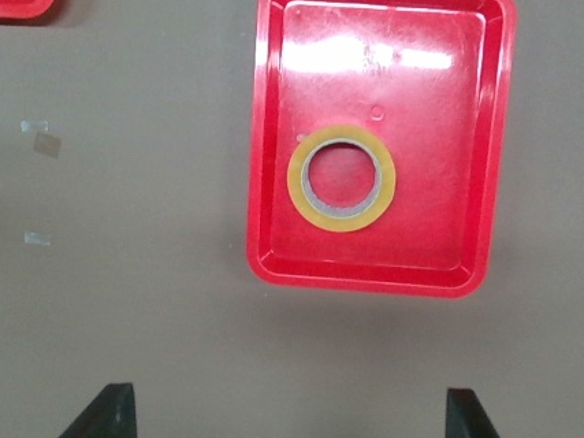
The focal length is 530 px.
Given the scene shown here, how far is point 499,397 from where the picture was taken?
61.7cm

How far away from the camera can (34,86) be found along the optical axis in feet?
2.009

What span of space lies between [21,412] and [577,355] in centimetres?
68.4

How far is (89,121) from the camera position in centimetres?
61.3

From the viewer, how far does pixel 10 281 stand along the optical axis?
2.161 ft

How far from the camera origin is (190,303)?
0.639 metres

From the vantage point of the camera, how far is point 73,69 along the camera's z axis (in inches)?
23.77

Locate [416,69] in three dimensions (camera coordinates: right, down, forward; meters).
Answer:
(0.135, -0.162, 0.560)

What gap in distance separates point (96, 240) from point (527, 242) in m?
0.498

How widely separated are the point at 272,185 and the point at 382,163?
4.96 inches

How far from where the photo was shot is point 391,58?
1.842 feet

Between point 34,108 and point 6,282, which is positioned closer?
point 34,108

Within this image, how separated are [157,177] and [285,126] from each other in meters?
0.157

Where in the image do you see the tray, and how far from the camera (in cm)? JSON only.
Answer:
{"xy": [272, 151], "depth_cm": 58.7}

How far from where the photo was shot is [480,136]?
0.553 meters

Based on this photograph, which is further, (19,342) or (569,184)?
(19,342)

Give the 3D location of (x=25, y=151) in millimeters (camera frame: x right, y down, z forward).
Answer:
(-306, -78, 627)

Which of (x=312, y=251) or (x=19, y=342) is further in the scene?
(x=19, y=342)
